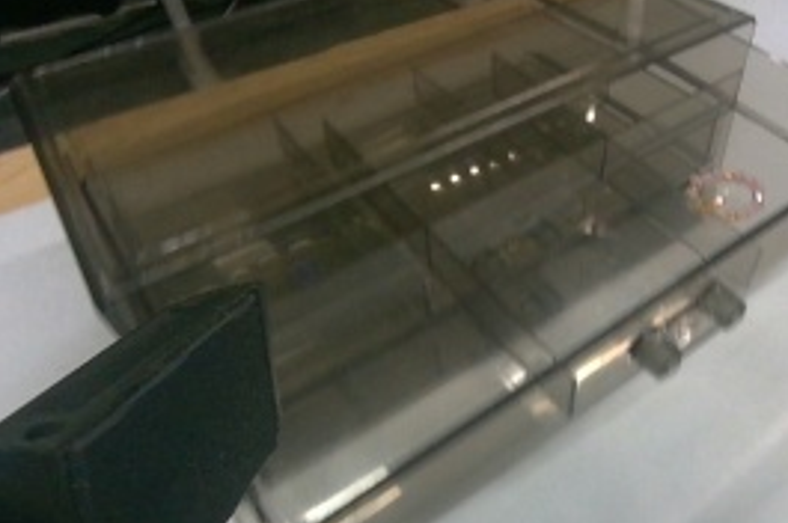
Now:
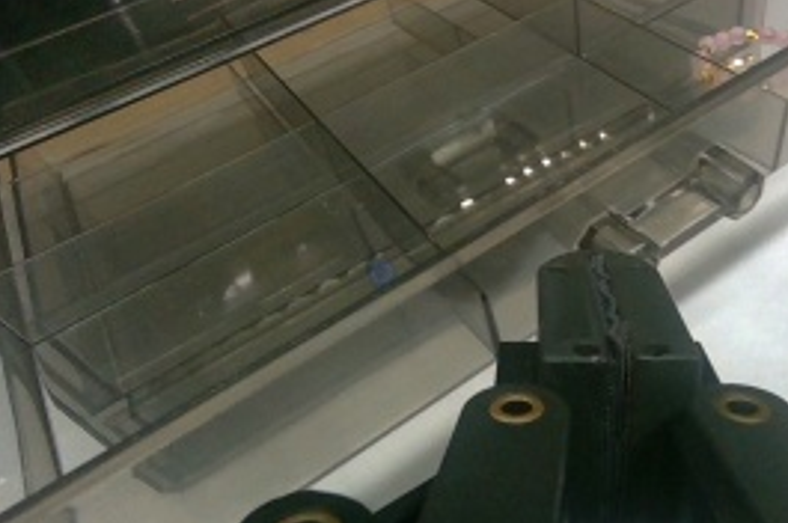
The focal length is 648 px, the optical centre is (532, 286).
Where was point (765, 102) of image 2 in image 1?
[748, 254]
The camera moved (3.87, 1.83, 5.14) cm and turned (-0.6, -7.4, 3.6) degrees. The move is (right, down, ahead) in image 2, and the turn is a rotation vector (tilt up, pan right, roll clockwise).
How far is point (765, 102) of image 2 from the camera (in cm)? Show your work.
Match in image 1: (748, 254)
Lens distortion: small
Corrected for the turn = (748, 254) rotated by (0.6, 7.4, -3.6) degrees = (843, 228)
Parallax in y = 228 - 102 = 126 px
Pixels from centre = 228 - 286 = -58 px
Depth = (focal length * move down - pixels from centre * move ahead) / parallax = (648 * 1.83 - (-58) * 5.14) / 126 = (1185.84 - (-298.12)) / 126 = 1483.96 / 126 = 11.8 cm
